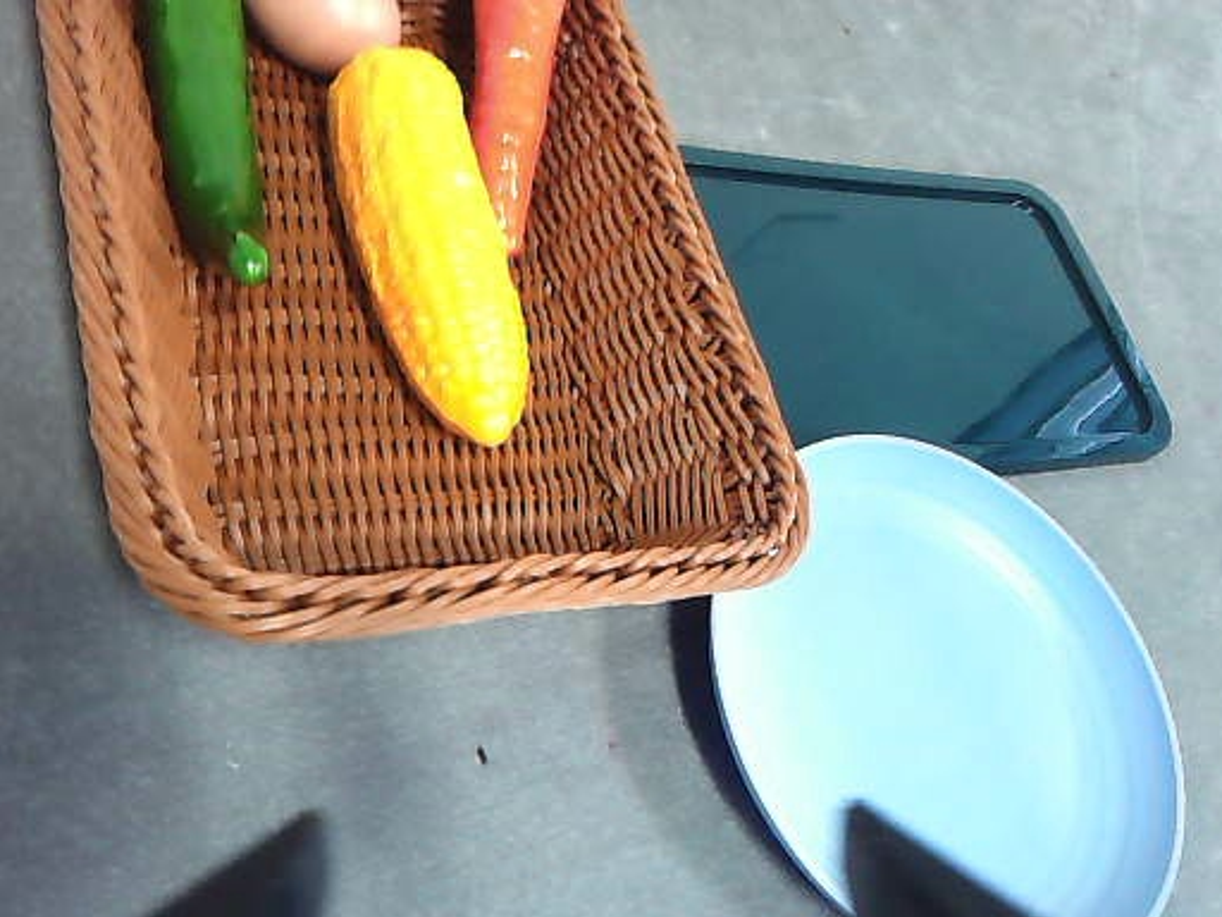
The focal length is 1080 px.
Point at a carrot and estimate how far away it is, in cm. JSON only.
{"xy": [511, 99], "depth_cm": 37.5}
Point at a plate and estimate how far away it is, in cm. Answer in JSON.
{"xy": [953, 693], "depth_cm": 40.7}
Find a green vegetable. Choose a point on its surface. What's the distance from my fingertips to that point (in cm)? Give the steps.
Where the fingertips would meet: at (596, 834), depth: about 12.3 cm
Green vegetable: at (201, 122), depth: about 33.0 cm
Forward = object depth - fingertip depth = 33.0 - 12.3 = 20.7 cm
Right of the fingertips: about -11.8 cm
Down from the fingertips: about -16.6 cm
Straight-line distance = sqrt(forward^2 + right^2 + down^2) = sqrt(20.7^2 + (-11.8)^2 + (-16.6)^2) = 29.0 cm
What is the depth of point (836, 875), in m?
0.34
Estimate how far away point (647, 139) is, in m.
0.37
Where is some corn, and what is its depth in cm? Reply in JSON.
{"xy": [430, 239], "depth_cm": 32.4}
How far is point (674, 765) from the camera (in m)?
0.35
